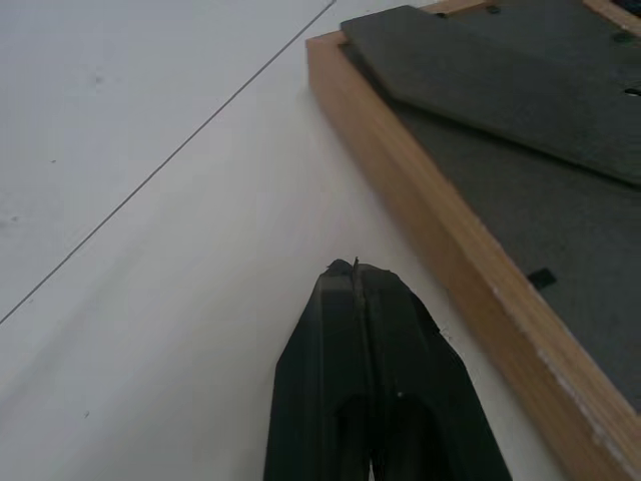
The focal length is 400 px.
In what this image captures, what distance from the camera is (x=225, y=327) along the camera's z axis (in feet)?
0.352

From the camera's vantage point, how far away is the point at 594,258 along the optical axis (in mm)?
93

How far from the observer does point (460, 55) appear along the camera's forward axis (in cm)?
12.8

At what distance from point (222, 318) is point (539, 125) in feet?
0.346

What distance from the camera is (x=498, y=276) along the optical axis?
0.097 m

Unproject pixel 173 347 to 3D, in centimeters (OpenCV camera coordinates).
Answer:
(-3.9, 2.8, 10.5)

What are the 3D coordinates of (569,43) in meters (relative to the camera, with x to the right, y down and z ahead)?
(0.091, -0.073, 0.143)

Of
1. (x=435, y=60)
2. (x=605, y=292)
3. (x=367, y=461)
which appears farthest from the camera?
(x=435, y=60)

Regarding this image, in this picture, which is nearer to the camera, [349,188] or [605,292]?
[605,292]

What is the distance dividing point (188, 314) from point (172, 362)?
1.4 cm

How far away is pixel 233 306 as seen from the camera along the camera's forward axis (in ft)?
0.363

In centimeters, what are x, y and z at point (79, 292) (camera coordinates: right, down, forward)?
(-7.1, 1.5, 11.5)

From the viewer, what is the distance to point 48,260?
12.0 centimetres

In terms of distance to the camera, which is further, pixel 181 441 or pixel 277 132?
pixel 277 132

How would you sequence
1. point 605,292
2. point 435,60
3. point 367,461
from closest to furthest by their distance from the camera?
point 367,461, point 605,292, point 435,60

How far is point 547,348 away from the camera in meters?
0.087

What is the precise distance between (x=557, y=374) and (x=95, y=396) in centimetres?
11.0

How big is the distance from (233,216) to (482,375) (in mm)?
86

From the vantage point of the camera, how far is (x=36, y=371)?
10.3cm

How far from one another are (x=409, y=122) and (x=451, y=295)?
0.052m

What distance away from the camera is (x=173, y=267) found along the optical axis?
118 mm

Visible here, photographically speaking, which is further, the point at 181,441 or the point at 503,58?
the point at 503,58

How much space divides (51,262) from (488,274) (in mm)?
126
